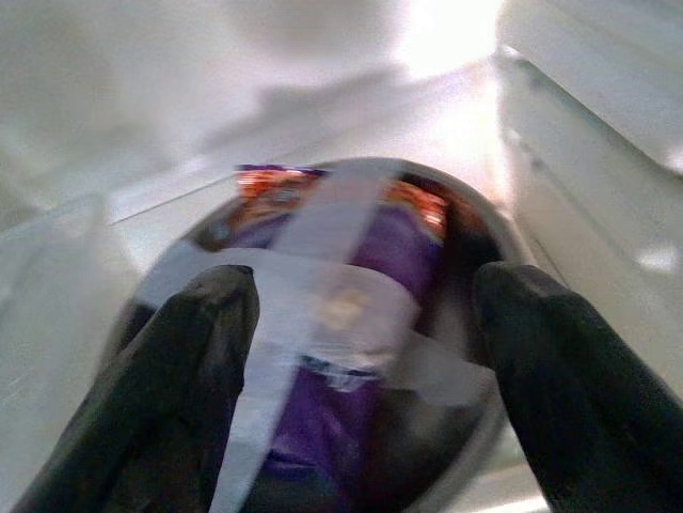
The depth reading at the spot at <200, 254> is 20 centimetres.
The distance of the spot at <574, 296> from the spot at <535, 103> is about 19 centimetres.
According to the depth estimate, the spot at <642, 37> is 14 centimetres from the camera.
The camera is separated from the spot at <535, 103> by 23 centimetres.
